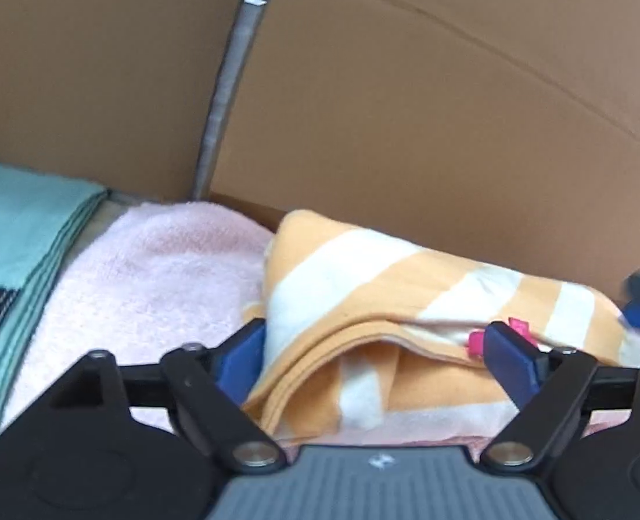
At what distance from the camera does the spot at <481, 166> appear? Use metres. That's 0.274m.
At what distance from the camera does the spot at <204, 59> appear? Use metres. That's 0.230m.
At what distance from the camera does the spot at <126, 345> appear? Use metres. That's 0.182m.
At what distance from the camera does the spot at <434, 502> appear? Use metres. That's 0.052m.
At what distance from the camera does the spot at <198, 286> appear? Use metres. That's 0.230m.
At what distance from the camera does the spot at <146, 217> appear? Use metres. That's 0.248m.
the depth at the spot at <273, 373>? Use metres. I'd estimate 0.137m.
